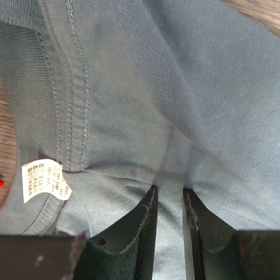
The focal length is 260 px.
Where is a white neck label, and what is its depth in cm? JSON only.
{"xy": [45, 181], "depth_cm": 14.3}
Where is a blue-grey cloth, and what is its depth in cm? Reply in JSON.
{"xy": [262, 118], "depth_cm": 12.7}
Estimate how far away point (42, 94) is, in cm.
11.9
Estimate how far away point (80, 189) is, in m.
0.145
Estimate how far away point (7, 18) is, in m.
0.098
